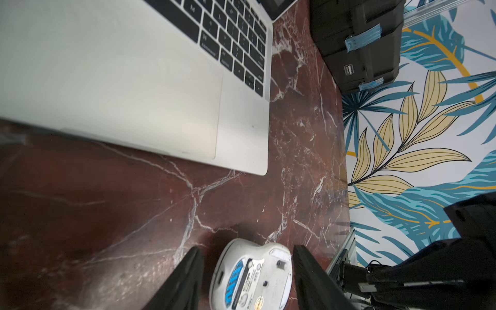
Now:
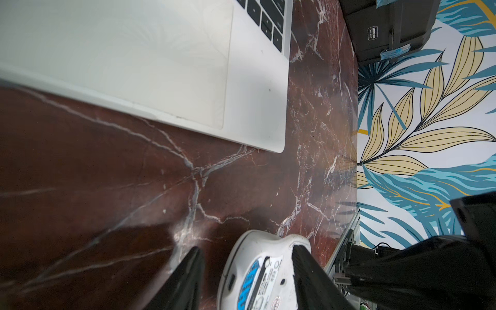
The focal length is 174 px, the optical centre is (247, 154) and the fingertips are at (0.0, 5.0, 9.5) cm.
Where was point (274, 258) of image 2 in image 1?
[257, 261]
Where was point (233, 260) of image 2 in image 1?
[222, 260]
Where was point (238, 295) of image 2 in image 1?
[226, 288]
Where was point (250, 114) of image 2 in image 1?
[237, 146]
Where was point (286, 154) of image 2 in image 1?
[270, 176]
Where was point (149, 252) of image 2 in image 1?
[160, 250]
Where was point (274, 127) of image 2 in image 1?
[258, 155]
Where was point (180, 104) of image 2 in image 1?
[184, 143]
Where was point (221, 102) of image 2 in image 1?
[214, 139]
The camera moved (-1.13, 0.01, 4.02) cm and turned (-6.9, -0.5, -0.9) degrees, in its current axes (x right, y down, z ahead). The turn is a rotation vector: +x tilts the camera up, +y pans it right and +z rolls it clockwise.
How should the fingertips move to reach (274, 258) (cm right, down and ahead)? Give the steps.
In image 1: (257, 261)
Lens distortion: small
Corrected for the turn = (257, 261) rotated by (6.9, 0.5, 0.9) degrees = (256, 234)
Disparity in y = 234 - 258 = -24 px
Pixels from centre = 234 - 154 = 80 px
Depth = (focal length · move down - pixels from centre · move ahead) / disparity = (174 · 0.01 - 80 · 4.02) / (-24) = (1.74 - 321.6) / (-24) = -319.86 / (-24) = 13.3 cm
Right of the camera ≈ 2.1 cm
Down from the camera ≈ 7.5 cm
From the fingertips = (right, down, depth) - fingertips = (2.1, 7.5, 13.3) - (0.0, 5.0, 9.5) = (2.1, 2.5, 3.8) cm
Would closing now pinch that exact spot? no
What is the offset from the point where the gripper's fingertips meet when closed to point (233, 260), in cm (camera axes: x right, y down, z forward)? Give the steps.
In image 1: (222, 260)
Lens distortion: small
Corrected for the turn = (222, 260) rotated by (6.9, 0.5, 0.9) degrees = (224, 233)
Disparity in y = 233 - 260 = -27 px
Pixels from centre = 233 - 154 = 79 px
Depth = (focal length · move down - pixels from centre · move ahead) / disparity = (174 · 0.01 - 79 · 4.02) / (-27) = (1.74 - 317.58) / (-27) = -315.84 / (-27) = 11.7 cm
Right of the camera ≈ -0.9 cm
Down from the camera ≈ 6.7 cm
From the fingertips = (right, down, depth) - fingertips = (-0.9, 6.7, 11.7) - (0.0, 5.0, 9.5) = (-0.9, 1.7, 2.2) cm
Would closing now pinch that exact spot? no
